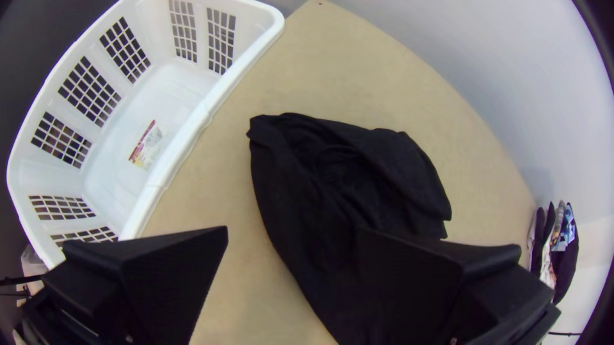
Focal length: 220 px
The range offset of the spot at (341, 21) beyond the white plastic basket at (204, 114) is 4 inches.
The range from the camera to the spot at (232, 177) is 10 inches.
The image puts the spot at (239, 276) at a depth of 9 inches.
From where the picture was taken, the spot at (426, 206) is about 10 inches away.
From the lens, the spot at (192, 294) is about 3 inches away.
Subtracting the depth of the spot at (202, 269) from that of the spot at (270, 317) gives 6 inches.
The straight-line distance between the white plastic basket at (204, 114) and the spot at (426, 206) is 12 inches.
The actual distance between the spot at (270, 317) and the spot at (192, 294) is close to 8 inches.
